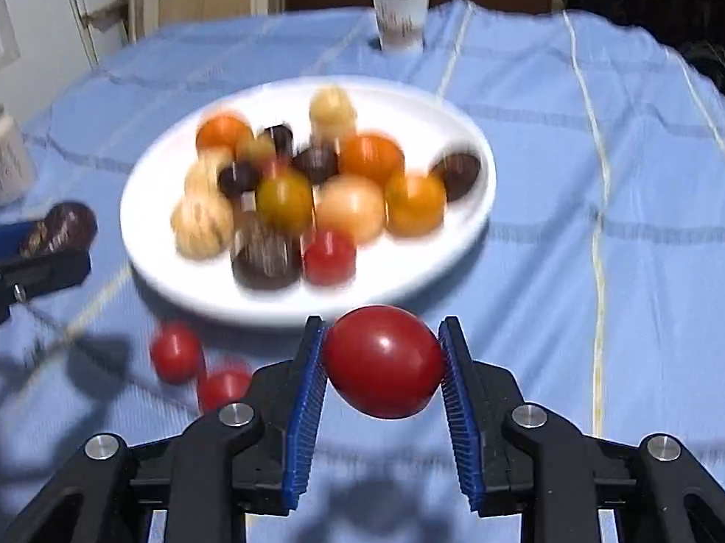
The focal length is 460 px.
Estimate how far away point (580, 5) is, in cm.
111.4
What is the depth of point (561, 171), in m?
0.34
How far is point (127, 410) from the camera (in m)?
0.20
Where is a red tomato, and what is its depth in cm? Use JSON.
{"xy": [383, 363], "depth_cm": 10.1}
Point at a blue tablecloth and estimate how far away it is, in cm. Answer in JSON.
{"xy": [676, 229], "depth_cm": 28.0}
